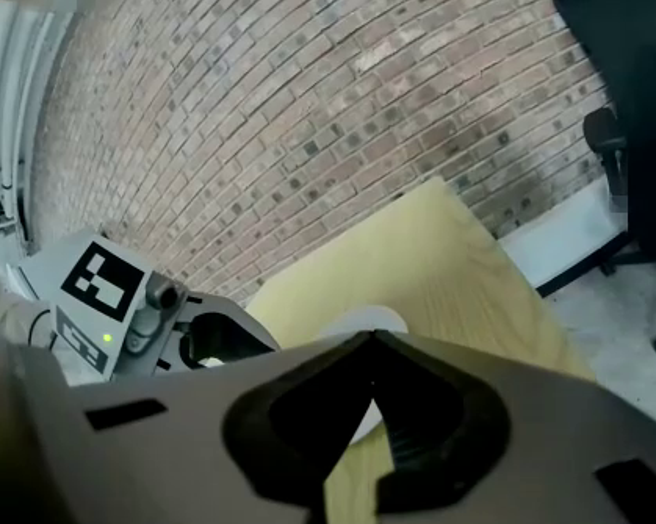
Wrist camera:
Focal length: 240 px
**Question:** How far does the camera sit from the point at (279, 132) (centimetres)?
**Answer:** 69.6 centimetres

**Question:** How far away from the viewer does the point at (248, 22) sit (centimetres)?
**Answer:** 51.4 centimetres

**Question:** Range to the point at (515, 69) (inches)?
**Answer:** 15.9 inches

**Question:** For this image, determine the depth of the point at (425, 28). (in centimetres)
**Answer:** 42.2 centimetres

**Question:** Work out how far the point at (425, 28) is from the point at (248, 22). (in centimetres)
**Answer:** 56.1 centimetres

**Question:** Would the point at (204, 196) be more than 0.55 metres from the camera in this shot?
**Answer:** yes

